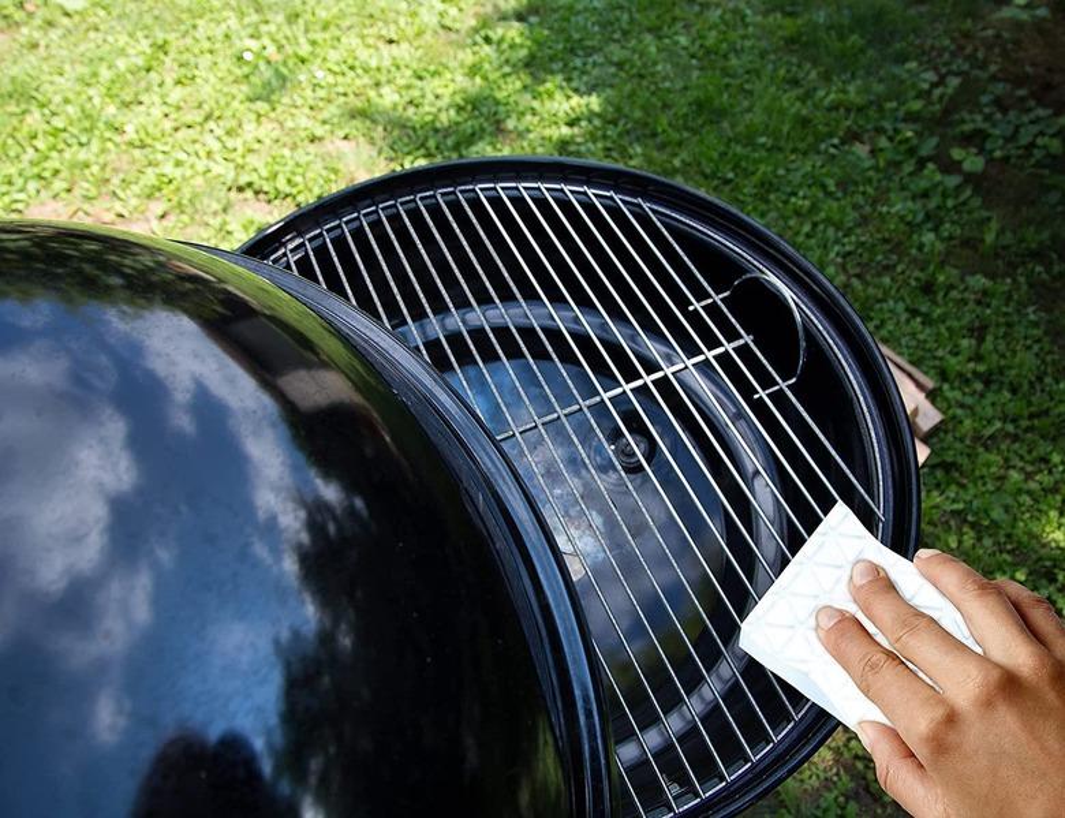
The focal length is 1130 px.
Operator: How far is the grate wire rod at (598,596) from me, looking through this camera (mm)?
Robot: Roughly 711 millimetres.
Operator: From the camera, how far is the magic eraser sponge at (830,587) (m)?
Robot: 0.63 metres from the camera.
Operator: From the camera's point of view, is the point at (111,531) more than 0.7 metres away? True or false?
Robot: False
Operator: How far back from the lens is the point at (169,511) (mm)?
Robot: That's 453 millimetres.
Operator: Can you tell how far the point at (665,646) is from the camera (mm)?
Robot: Approximately 737 millimetres.
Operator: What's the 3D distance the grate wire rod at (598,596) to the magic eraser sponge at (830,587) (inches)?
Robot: Close to 6 inches.
